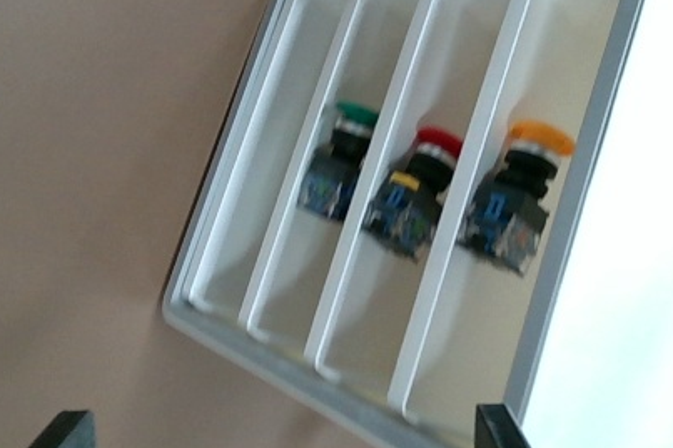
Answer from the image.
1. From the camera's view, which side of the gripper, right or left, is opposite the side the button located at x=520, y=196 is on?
left
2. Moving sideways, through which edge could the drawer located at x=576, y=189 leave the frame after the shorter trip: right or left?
right
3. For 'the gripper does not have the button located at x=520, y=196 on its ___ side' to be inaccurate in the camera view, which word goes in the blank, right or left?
right
